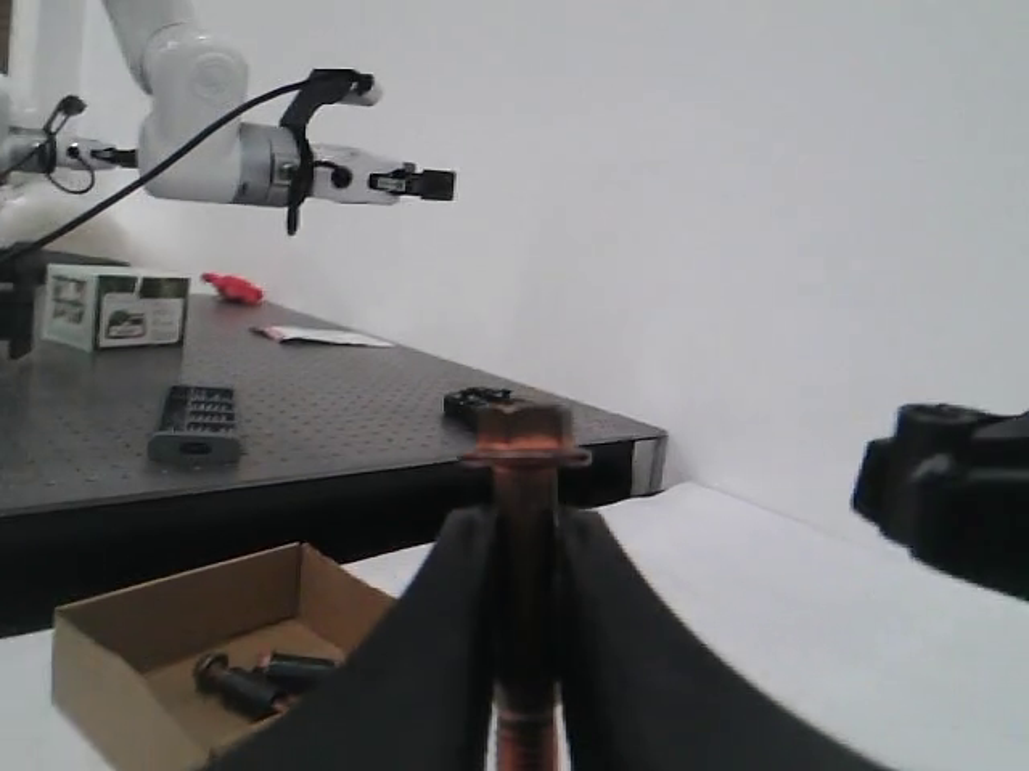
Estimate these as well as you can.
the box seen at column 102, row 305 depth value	970 millimeters
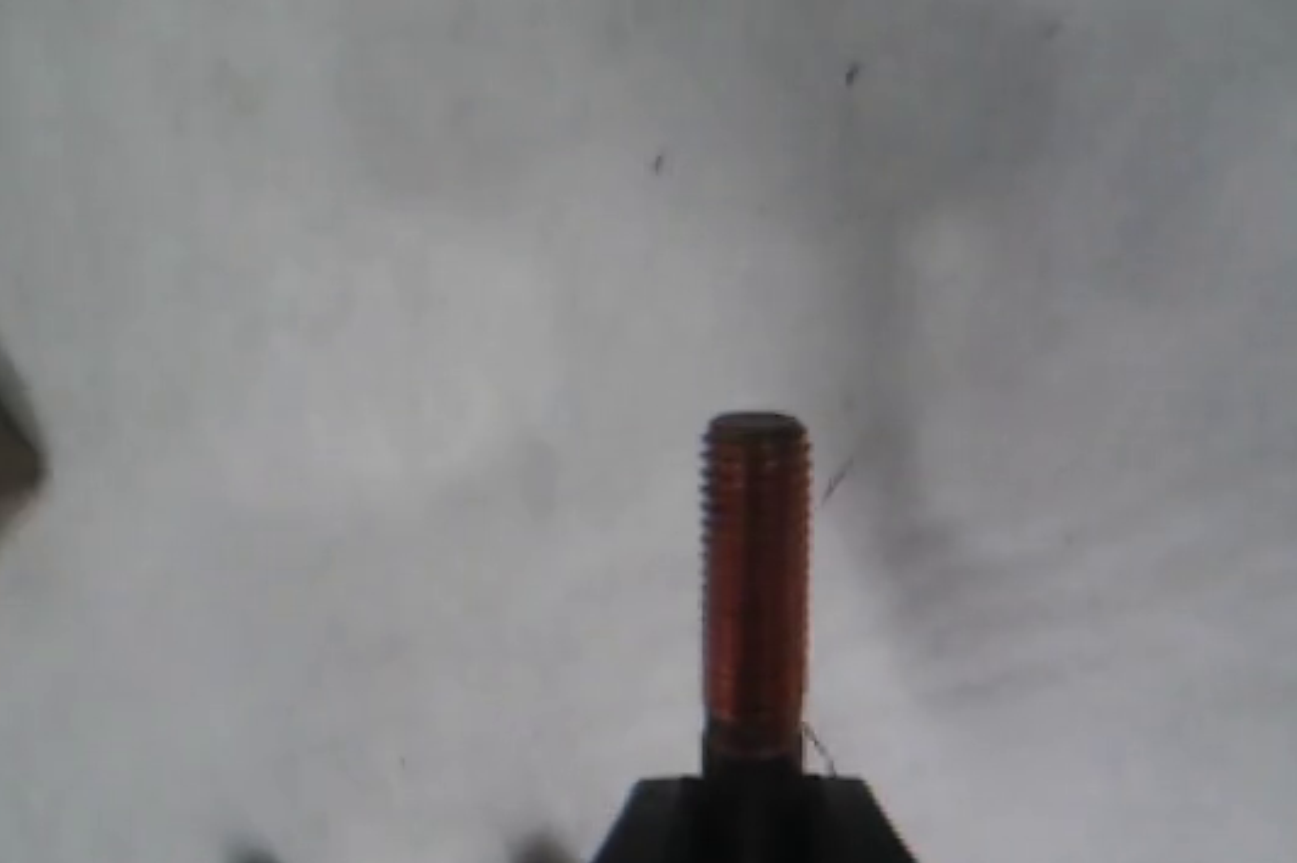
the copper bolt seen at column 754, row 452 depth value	100 millimeters
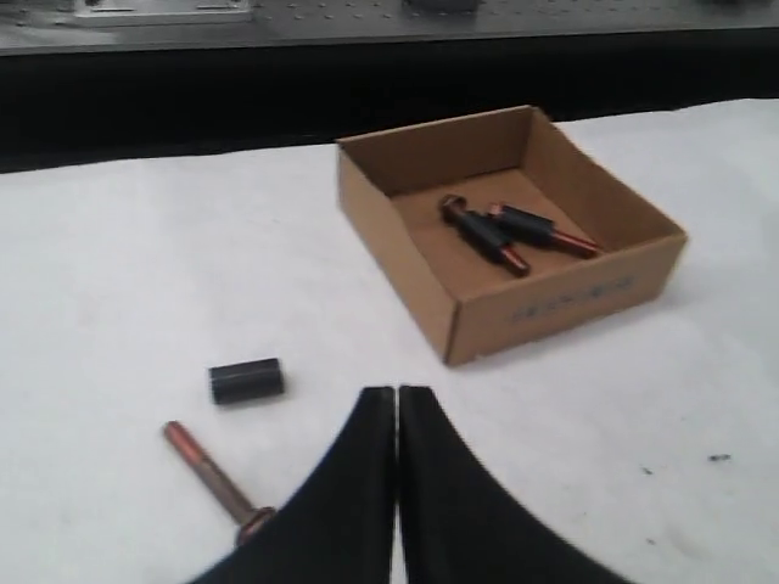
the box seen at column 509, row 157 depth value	443 millimeters
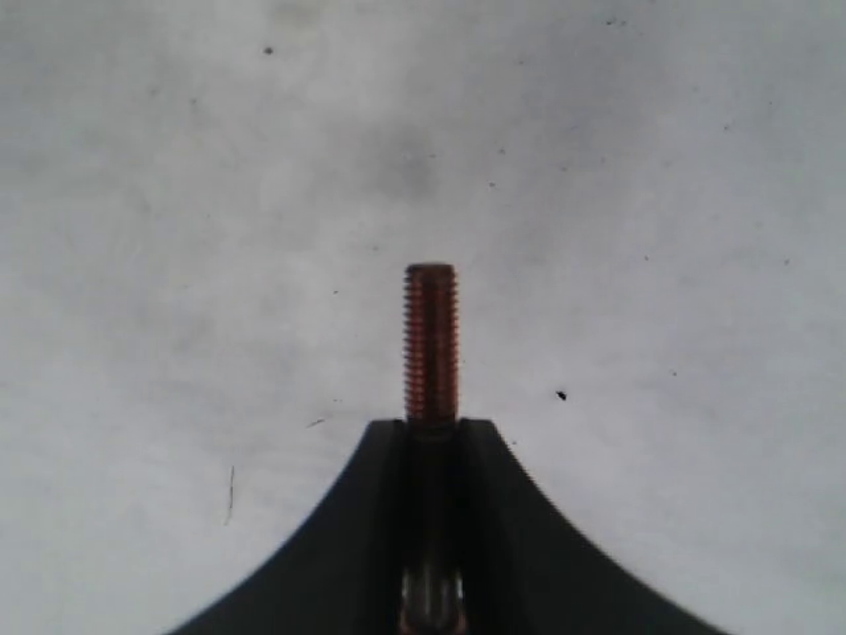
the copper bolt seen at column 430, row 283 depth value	111 millimeters
